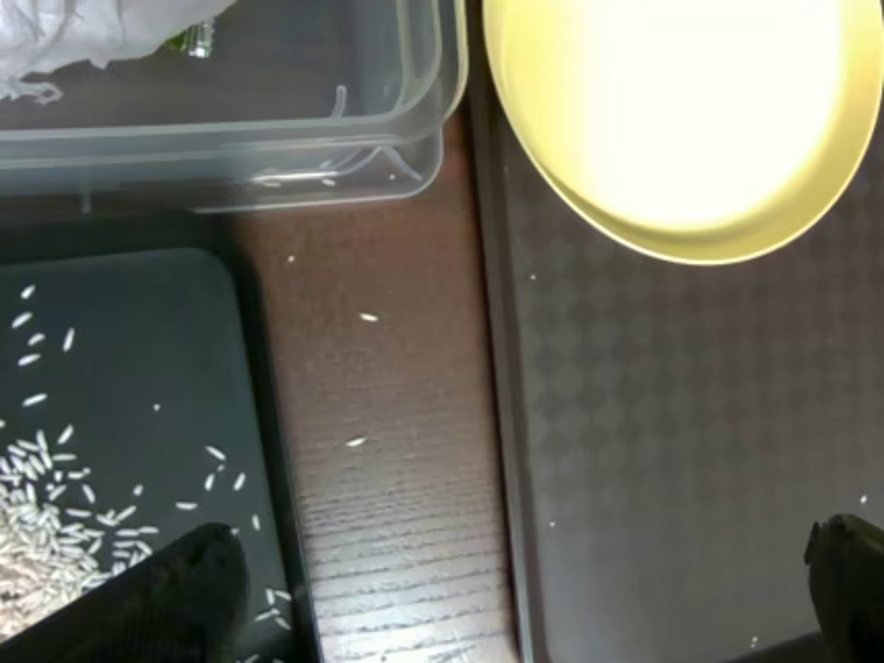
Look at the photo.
To aim directly at the white crumpled scrap at (44, 19), the end effector must shift, in its own camera frame, up.
To reach the white crumpled scrap at (44, 19), the hand has to go left.
The along-axis distance from the fingertips to the white crumpled scrap at (44, 19) works out to 0.126 metres.
